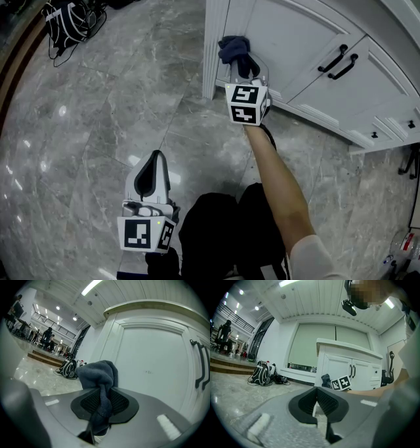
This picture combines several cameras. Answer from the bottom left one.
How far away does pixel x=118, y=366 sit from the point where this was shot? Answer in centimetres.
Close to 11.6 centimetres.

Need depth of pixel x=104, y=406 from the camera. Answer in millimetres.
About 84 millimetres from the camera.

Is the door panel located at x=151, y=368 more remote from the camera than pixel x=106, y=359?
no

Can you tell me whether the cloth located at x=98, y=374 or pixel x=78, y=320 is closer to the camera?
The nearer one is the cloth located at x=98, y=374.

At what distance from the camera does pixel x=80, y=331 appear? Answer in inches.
I'd say 171.8 inches.

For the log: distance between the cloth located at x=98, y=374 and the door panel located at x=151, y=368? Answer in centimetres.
About 10.7 centimetres.

